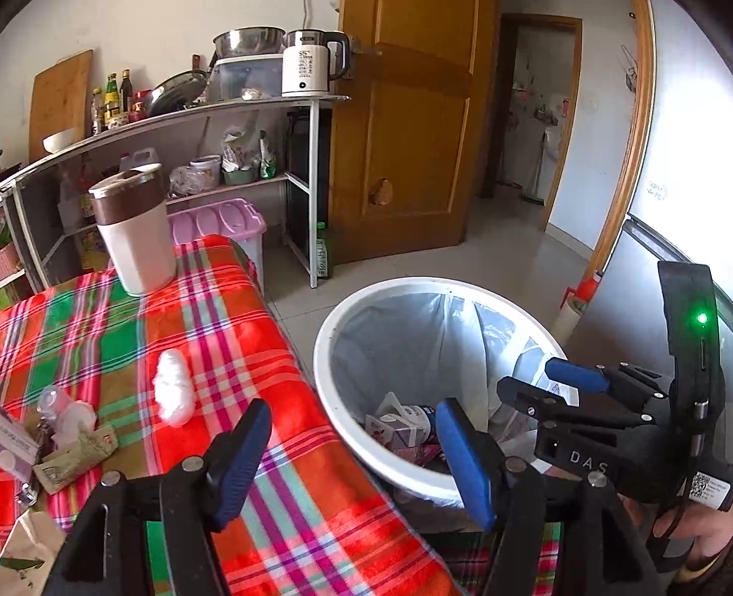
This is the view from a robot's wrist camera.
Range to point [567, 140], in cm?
Depth: 173.5 cm.
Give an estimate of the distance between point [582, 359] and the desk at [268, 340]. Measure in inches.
Estimated: 28.8 in.
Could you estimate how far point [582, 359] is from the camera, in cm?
About 60.8 cm.
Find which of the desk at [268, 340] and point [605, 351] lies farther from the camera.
Point [605, 351] is deeper.
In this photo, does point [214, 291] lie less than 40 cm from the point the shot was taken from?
Yes.
